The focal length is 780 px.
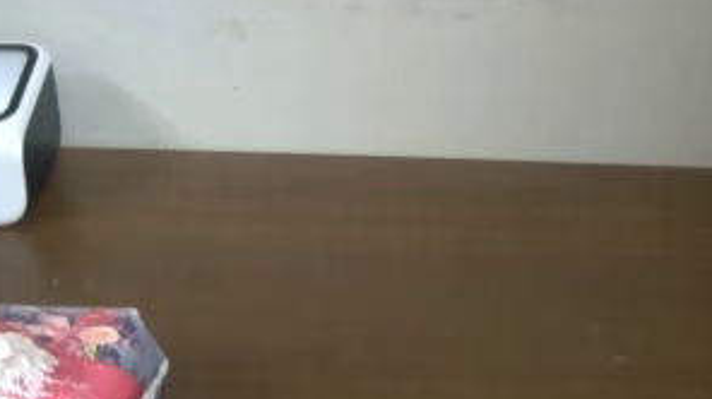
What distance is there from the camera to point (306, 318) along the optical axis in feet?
1.40

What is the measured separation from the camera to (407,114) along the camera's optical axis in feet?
2.04

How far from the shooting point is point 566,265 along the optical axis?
487 mm

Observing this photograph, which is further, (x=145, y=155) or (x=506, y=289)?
(x=145, y=155)

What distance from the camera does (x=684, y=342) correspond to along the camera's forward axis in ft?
1.36

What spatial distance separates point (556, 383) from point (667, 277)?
141 mm

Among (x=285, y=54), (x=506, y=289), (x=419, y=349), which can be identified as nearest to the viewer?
(x=419, y=349)

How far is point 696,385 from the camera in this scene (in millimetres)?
384

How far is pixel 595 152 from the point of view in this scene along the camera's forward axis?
0.64 m

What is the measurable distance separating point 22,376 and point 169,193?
0.29 m

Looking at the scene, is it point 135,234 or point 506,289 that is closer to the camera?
point 506,289

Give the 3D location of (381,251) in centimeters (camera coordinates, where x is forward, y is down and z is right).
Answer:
(49.6, 3.3, 1.6)

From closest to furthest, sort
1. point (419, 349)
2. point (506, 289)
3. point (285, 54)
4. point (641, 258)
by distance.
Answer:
point (419, 349) < point (506, 289) < point (641, 258) < point (285, 54)

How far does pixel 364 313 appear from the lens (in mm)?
433

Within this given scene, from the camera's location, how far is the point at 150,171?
23.51 inches

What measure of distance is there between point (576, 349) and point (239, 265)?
203 millimetres

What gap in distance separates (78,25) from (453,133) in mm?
298

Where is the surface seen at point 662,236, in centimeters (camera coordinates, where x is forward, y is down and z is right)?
(52.5, 2.6, 20.8)

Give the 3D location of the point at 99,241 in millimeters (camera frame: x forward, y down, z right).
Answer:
(498, 27, -163)

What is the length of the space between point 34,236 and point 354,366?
240 millimetres

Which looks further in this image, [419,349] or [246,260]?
[246,260]

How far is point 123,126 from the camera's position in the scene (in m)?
0.63

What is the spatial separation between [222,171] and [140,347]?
29.0 cm
